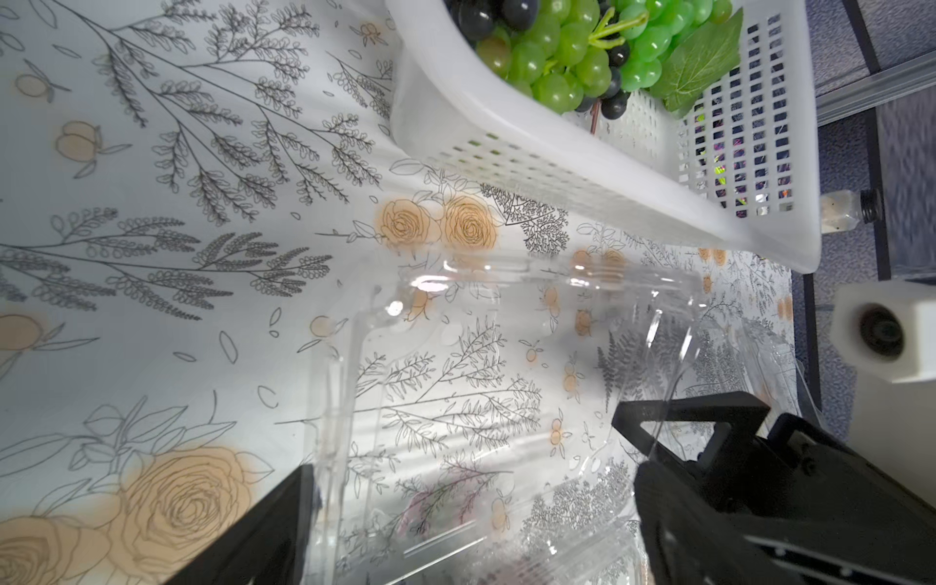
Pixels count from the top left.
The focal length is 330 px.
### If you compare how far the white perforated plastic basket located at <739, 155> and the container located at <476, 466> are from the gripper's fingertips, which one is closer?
container

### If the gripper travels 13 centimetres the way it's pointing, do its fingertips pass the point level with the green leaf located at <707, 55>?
no

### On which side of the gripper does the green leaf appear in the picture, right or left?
right

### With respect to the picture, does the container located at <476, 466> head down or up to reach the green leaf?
up

